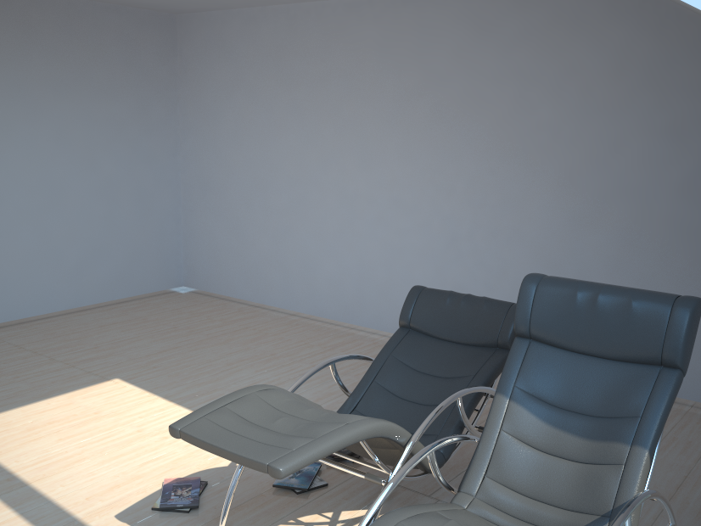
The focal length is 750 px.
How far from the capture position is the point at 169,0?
22.8 feet

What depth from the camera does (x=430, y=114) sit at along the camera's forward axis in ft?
20.4

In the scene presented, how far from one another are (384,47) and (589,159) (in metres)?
2.03

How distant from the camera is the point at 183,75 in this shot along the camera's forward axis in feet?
26.1

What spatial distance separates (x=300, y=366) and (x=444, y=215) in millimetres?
1722

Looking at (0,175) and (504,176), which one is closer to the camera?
(504,176)

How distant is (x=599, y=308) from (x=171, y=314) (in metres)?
5.10

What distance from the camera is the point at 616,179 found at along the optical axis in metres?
5.37

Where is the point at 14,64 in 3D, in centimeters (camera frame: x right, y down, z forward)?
(-291, -172, 660)

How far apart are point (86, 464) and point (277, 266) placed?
359cm

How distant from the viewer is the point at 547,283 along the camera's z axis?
130 inches

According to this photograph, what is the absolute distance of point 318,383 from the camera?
555 centimetres

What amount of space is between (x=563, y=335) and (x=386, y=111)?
3.69m

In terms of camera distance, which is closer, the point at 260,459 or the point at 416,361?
the point at 260,459

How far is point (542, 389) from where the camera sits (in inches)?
125

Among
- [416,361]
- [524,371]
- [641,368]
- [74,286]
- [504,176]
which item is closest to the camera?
[641,368]

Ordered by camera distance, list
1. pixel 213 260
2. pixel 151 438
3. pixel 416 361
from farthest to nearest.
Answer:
pixel 213 260
pixel 151 438
pixel 416 361

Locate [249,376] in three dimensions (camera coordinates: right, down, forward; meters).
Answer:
(-0.76, 0.85, 5.66)

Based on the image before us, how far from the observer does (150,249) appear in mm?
8011

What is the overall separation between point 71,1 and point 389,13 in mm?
2954

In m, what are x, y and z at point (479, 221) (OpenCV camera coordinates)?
(1.04, -0.34, 6.08)

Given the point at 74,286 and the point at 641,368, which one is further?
the point at 74,286

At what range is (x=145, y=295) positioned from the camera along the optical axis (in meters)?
8.04
